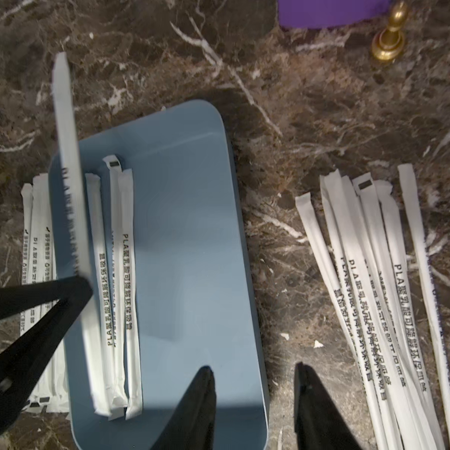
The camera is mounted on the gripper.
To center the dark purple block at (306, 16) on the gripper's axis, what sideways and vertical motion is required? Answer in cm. 4.2 centimeters right; 14.2 centimeters up.
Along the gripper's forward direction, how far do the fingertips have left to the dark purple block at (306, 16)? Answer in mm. 194 millimeters.
